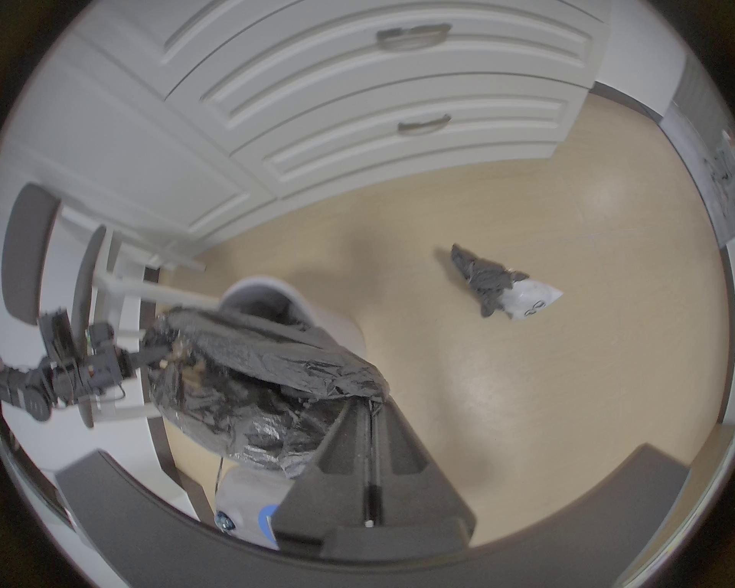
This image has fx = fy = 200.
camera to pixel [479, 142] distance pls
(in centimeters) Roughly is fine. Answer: Approximately 36 centimeters.
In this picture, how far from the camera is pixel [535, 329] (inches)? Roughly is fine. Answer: Somewhere near 13 inches.
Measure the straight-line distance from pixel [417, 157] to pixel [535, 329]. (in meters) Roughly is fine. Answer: It's about 0.48 meters.
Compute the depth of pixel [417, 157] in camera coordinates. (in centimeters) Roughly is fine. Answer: 42 centimeters or so.
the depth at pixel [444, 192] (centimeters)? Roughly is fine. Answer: The depth is 45 centimeters.
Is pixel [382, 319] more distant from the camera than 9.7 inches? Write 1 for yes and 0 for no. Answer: 1
